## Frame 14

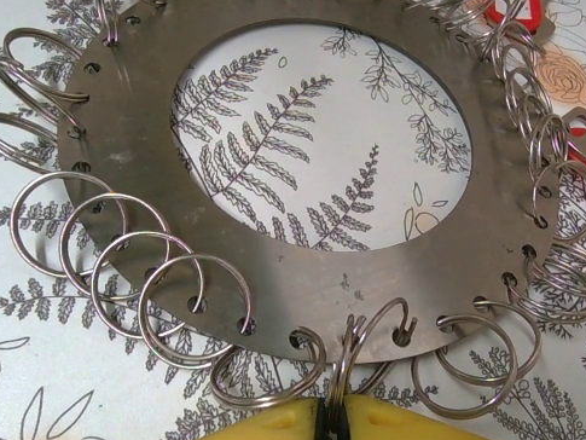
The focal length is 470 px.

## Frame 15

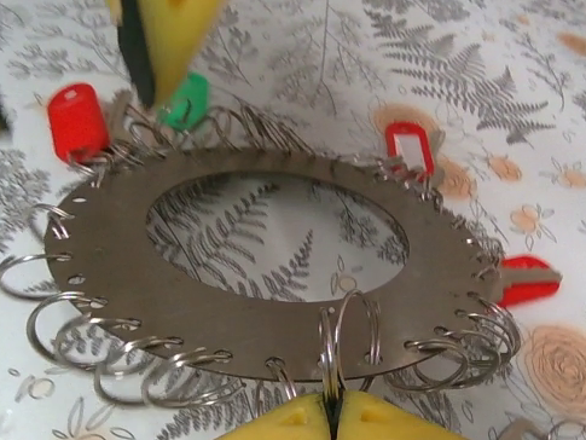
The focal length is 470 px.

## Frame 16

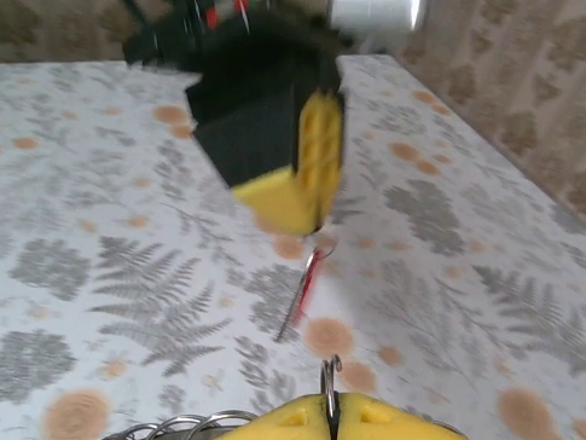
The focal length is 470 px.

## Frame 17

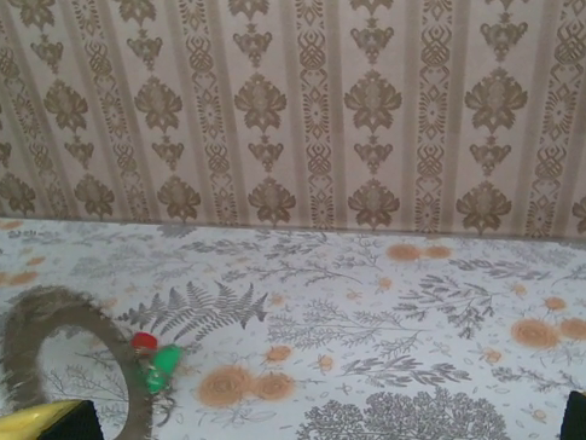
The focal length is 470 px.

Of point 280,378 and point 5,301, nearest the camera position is point 280,378.
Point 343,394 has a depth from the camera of 0.378 m.
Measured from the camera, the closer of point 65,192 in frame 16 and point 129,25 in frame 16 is point 65,192 in frame 16.
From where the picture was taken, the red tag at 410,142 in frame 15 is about 0.239 m away.
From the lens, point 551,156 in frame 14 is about 0.138 m away.
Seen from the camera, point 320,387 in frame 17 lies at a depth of 0.387 m.
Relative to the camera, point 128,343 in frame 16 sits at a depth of 0.366 m.
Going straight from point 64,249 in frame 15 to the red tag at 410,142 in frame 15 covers 0.170 m.
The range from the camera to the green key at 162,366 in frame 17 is 0.408 m.
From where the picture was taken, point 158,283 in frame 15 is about 0.122 m away.
